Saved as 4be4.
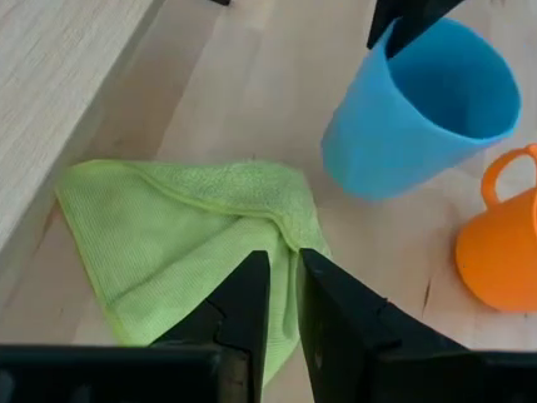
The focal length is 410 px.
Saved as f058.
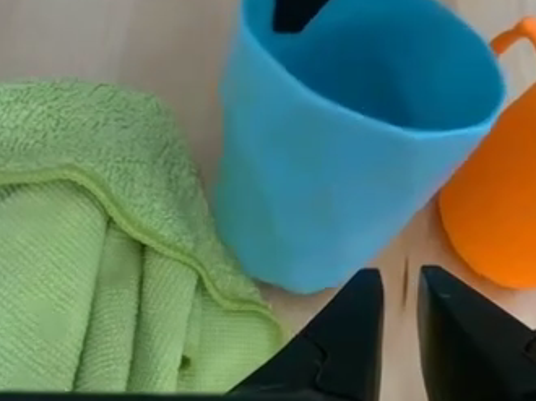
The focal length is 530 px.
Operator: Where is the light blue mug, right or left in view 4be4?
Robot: Right
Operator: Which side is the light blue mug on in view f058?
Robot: Right
